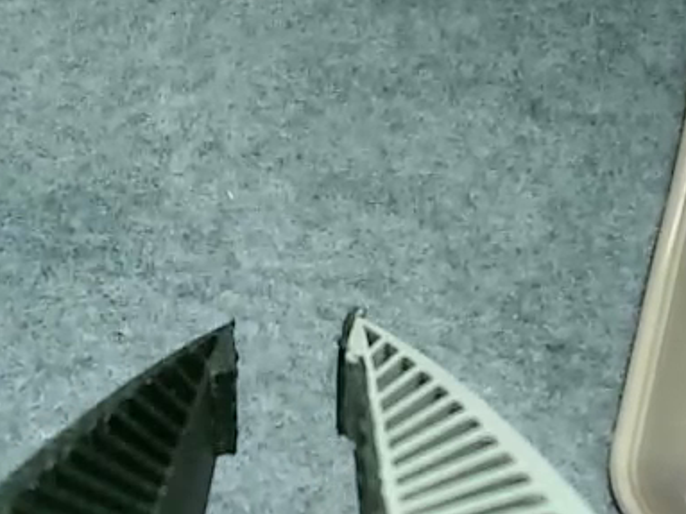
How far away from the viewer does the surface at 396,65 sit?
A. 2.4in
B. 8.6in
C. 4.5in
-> B. 8.6in
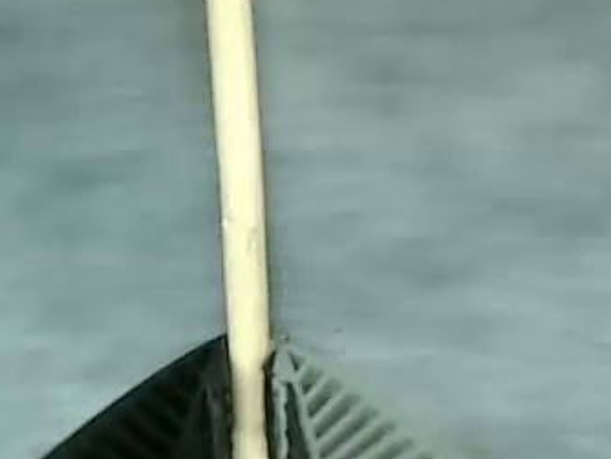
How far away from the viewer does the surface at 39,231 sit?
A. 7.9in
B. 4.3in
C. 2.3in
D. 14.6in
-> B. 4.3in
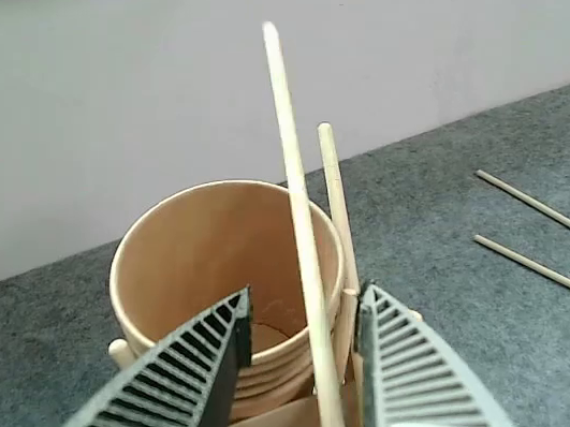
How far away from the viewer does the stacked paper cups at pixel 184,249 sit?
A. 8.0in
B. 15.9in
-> A. 8.0in
